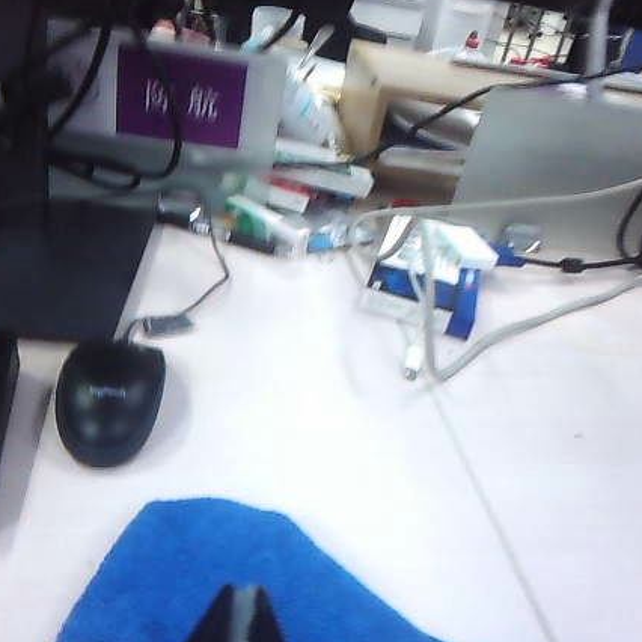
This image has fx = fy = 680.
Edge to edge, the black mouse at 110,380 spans 5.8 cm.
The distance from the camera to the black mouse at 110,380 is 40.6 cm.
